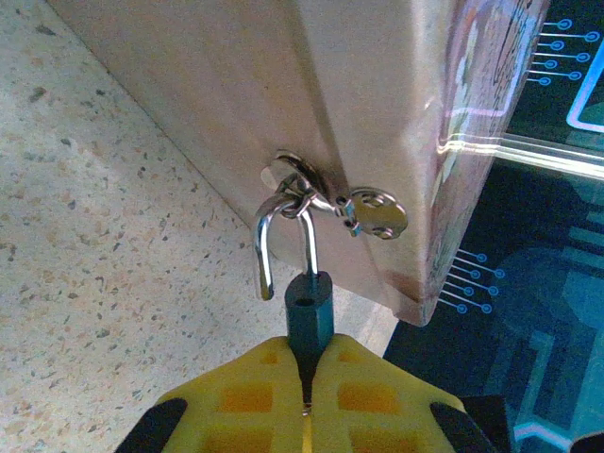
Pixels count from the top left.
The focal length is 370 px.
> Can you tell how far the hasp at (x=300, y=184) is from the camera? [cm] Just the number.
8.8
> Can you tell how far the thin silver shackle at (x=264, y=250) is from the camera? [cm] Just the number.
8.7
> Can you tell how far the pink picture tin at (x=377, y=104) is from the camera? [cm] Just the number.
6.0
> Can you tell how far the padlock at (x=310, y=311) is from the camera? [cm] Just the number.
8.2
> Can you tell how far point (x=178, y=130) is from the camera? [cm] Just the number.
11.1
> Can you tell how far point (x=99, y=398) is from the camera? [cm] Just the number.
13.1
